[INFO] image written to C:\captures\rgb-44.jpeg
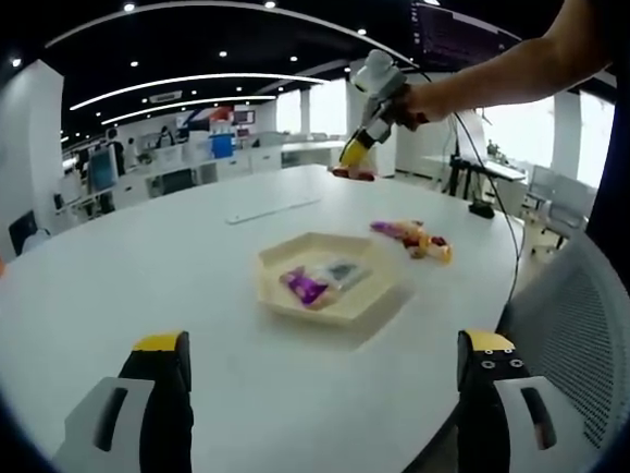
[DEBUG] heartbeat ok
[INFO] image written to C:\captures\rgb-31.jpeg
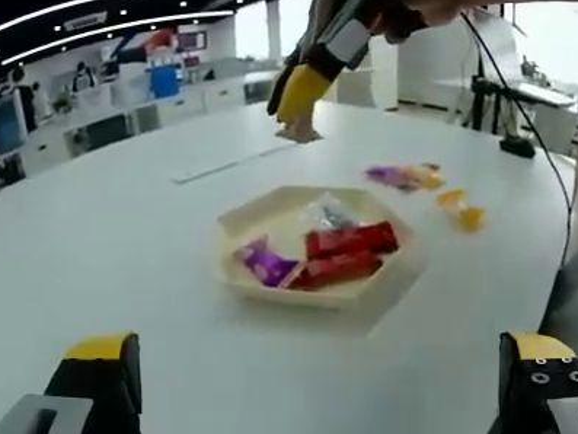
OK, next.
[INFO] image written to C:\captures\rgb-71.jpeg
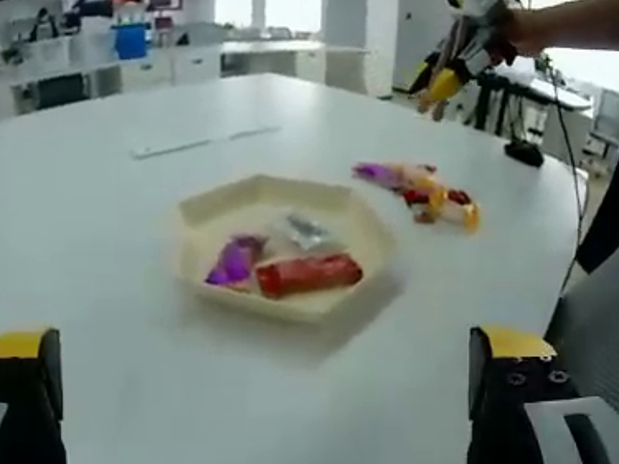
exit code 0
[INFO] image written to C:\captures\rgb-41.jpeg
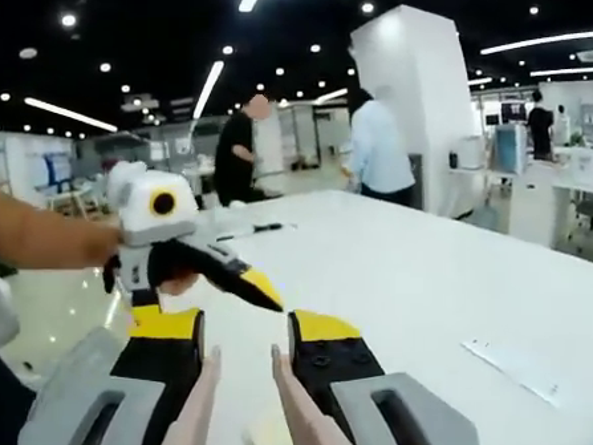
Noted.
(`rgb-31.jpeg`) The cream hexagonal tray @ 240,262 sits 0.315 meters from the camera.
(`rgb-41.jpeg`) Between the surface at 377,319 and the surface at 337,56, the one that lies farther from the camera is the surface at 337,56.
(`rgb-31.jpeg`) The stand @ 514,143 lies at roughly 0.576 meters from the camera.
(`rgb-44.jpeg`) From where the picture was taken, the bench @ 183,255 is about 0.426 meters away.
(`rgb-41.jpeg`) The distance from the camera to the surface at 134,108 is 4.891 meters.
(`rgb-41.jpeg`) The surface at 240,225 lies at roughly 1.422 meters from the camera.
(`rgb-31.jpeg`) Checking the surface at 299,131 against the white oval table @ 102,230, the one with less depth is the surface at 299,131.
